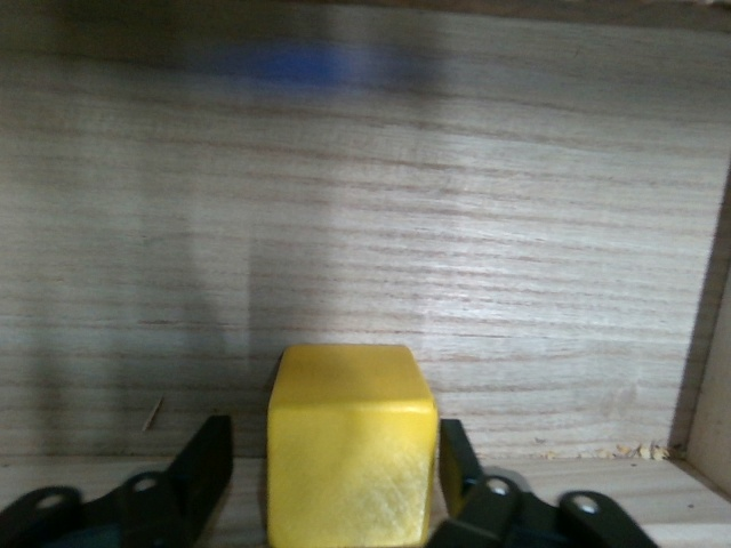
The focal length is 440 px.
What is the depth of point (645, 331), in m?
0.179
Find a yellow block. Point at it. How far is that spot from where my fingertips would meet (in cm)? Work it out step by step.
Where the fingertips would meet: at (339, 436), depth: about 16.4 cm
Yellow block: at (351, 444), depth: about 12.6 cm
Forward = object depth - fingertip depth = 12.6 - 16.4 = -3.8 cm
Right of the fingertips: about 0.6 cm
Down from the fingertips: about -1.2 cm
Total distance = sqrt(forward^2 + right^2 + down^2) = sqrt((-3.8)^2 + 0.6^2 + (-1.2)^2) = 4.0 cm
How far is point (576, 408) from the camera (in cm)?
18.3
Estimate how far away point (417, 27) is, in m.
0.150
